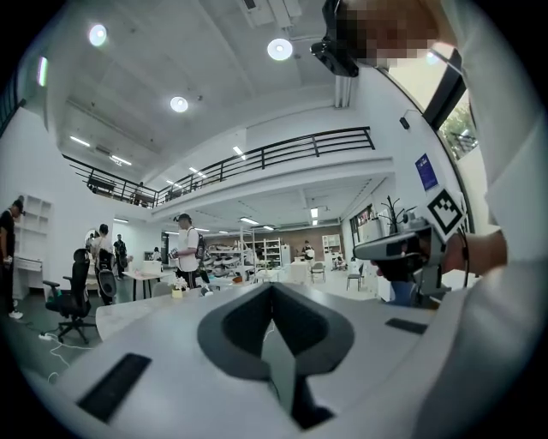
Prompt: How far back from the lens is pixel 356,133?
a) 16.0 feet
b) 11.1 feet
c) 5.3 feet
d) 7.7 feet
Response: d

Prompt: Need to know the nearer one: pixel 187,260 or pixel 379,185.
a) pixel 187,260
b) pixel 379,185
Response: a

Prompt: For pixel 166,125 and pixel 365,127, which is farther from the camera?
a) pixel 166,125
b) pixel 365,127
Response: a

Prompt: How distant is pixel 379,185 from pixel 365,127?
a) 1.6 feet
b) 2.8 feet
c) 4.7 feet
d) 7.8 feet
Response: c

